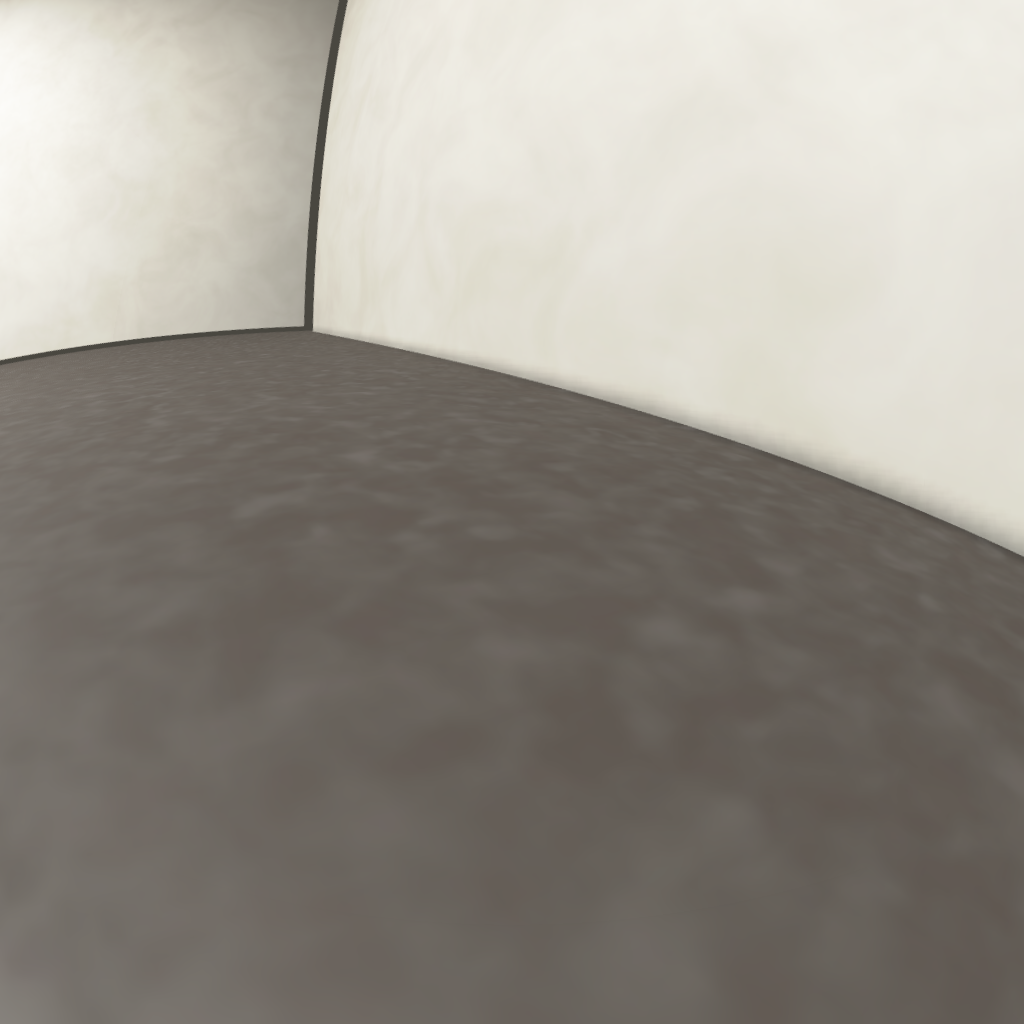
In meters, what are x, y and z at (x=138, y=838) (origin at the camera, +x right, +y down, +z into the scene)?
(-0.114, 0.099, 0.109)

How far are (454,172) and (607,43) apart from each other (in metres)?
0.61

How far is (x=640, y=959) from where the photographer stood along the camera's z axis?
9.9 cm

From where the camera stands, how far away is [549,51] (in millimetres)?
830

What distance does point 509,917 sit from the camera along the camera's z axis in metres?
0.11

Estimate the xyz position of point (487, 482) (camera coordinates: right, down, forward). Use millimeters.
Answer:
(-21, -25, 439)

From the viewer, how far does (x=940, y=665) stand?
217 mm

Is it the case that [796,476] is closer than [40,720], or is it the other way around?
[40,720]

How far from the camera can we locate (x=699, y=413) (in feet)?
2.46

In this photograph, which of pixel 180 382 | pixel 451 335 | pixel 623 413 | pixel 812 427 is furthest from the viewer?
pixel 451 335

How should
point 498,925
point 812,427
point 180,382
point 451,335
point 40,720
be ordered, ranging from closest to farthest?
1. point 498,925
2. point 40,720
3. point 812,427
4. point 180,382
5. point 451,335

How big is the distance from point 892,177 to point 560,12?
84.6cm

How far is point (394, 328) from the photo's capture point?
1670 mm

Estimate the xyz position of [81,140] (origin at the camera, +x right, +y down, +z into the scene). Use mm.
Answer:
(-2761, -2383, 1938)

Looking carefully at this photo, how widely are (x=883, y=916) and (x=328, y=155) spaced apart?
310.6cm

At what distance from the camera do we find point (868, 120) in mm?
414

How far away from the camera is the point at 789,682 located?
211mm

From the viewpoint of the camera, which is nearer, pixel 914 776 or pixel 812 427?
pixel 914 776

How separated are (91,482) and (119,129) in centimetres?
367.2

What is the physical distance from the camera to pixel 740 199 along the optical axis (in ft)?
1.99

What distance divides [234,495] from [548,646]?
0.28 meters

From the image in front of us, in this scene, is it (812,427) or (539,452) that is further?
(812,427)

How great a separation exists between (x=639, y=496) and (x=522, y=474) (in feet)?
0.35
